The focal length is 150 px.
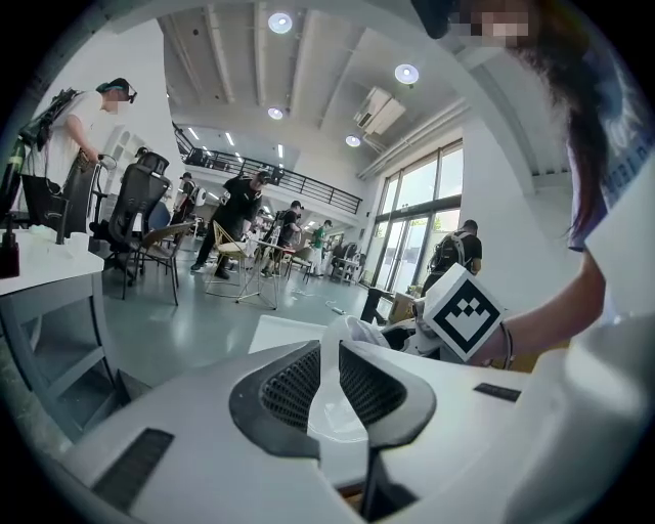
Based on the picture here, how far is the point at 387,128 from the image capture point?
12.253ft

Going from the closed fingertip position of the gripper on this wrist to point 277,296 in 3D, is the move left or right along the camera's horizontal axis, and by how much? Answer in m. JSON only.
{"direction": "left", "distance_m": 0.705}

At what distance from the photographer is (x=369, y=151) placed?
5.426m

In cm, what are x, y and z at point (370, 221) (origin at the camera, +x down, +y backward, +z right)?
(-156.5, -548.1, 152.0)

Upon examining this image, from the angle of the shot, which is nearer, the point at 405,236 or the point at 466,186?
the point at 466,186

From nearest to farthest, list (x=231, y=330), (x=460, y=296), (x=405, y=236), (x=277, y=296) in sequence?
(x=460, y=296) < (x=231, y=330) < (x=277, y=296) < (x=405, y=236)

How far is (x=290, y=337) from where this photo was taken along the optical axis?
37.4cm

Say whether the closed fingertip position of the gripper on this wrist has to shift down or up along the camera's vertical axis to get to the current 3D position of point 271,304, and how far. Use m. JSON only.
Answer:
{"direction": "down", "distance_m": 0.411}

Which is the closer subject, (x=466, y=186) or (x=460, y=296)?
(x=460, y=296)

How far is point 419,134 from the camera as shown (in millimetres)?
3116

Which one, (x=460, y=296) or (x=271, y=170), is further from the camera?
(x=271, y=170)

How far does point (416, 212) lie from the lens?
3.692m

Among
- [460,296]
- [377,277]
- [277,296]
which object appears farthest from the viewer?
[377,277]

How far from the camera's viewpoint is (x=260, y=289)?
2.035m

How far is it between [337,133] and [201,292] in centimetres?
676.0

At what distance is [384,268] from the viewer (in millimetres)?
4594

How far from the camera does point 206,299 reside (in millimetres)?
1243

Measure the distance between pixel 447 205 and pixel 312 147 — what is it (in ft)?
17.005

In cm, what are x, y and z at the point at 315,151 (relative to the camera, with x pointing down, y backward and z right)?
(-437.3, -525.7, -53.8)

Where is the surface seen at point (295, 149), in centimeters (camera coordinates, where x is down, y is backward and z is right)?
(-458.3, -531.9, -137.3)

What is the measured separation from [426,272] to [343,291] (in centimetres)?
195.0

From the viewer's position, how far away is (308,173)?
5.425 m

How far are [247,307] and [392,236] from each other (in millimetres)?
4394

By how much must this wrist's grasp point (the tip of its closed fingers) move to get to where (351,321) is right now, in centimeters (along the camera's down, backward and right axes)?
(2.6, -9.3, 2.2)

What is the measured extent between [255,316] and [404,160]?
565.3cm

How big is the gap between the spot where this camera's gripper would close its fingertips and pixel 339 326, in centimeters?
9.8

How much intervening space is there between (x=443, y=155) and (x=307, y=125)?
4.983 m
